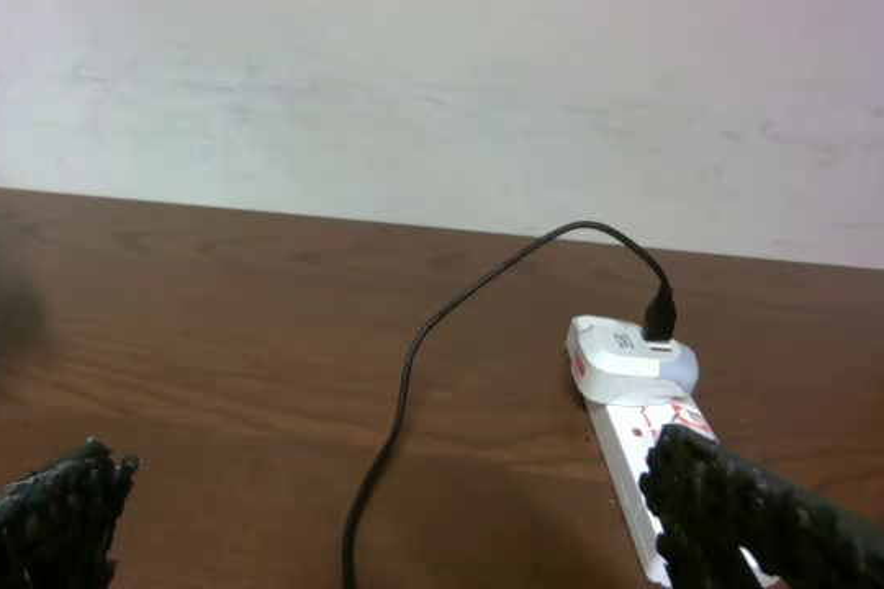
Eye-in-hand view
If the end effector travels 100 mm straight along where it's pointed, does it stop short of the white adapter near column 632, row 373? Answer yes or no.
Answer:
yes
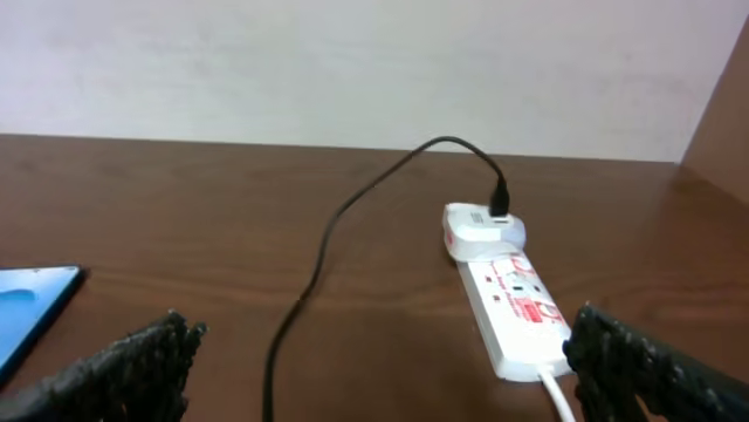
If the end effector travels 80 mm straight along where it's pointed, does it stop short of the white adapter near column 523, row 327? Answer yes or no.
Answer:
yes
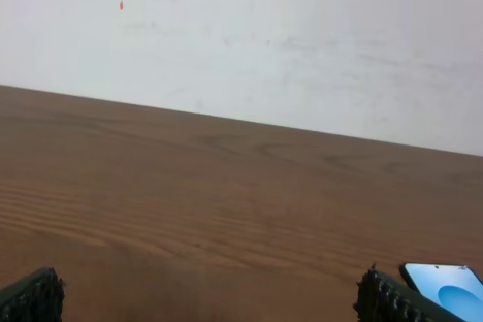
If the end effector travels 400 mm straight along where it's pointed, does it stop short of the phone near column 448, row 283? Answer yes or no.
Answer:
no
